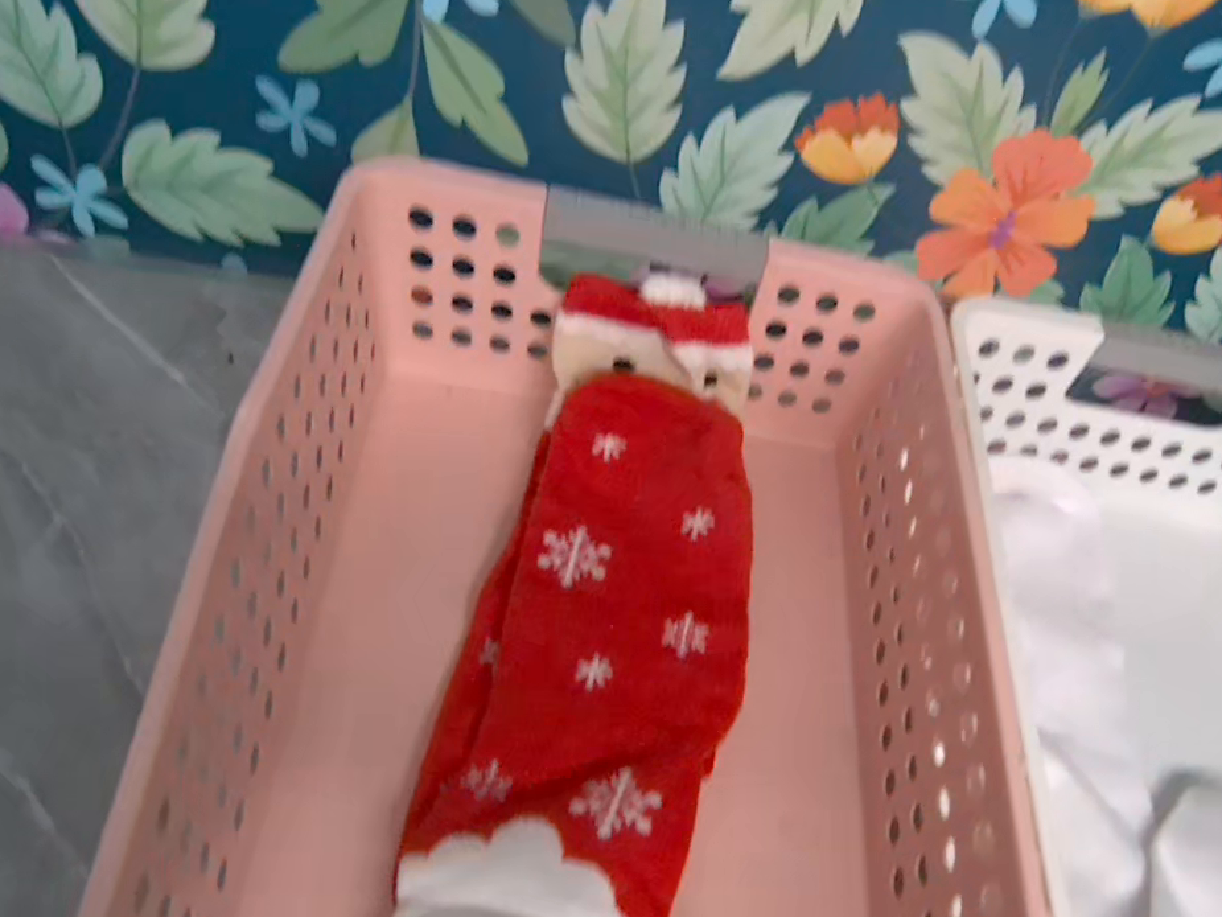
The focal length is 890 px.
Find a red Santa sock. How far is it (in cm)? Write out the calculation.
Location: (597, 674)
Opposite edges: (445, 694), (713, 763)
Apparent size = sqrt((713 - 445)^2 + (763 - 694)^2) = 277 px
Actual size: about 8.8 cm
Depth = focal length * actual size / apparent size = 890 * 8.8 / 277 = 28.3 cm
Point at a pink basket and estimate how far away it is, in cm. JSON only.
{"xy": [862, 884], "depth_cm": 29.3}
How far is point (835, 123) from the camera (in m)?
0.342
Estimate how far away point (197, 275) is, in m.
0.361
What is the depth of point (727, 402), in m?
0.344
